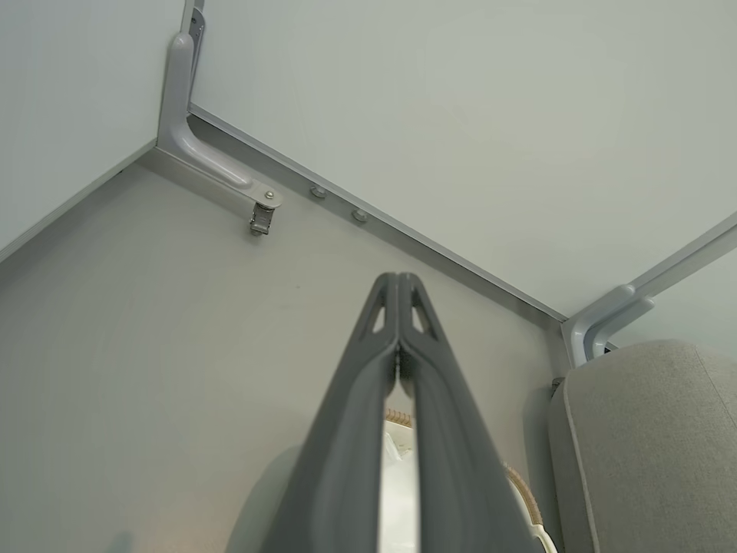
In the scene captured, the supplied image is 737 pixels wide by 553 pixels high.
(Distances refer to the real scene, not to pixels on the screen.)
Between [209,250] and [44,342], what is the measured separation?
232mm

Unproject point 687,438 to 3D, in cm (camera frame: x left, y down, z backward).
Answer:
(-39.2, 20.1, -43.4)

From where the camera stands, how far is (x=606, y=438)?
523mm

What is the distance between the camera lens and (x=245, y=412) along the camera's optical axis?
47.9 centimetres

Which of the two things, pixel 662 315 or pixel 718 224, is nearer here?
pixel 718 224

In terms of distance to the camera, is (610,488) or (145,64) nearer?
(145,64)

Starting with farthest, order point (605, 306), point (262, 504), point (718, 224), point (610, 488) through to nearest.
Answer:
point (605, 306)
point (718, 224)
point (610, 488)
point (262, 504)

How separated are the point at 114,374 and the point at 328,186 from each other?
1.454ft

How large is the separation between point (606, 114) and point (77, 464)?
0.794 meters

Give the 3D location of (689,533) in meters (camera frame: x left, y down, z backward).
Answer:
(-0.355, 0.286, -0.386)

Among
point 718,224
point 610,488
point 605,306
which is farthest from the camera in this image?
point 605,306

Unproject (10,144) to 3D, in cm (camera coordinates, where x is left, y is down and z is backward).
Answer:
(30.5, -11.2, -31.6)

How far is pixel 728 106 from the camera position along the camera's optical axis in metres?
0.495

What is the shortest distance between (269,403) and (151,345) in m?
0.162

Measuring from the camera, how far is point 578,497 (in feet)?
1.726

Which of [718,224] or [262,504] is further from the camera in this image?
[718,224]

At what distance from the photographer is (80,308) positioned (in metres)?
0.456

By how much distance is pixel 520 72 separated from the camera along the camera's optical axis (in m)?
0.518

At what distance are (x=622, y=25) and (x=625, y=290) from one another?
1.654ft

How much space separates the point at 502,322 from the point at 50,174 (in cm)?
80.8

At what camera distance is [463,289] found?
0.845 meters

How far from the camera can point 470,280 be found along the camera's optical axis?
88.0 centimetres

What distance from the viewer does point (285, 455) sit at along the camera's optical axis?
0.471 meters
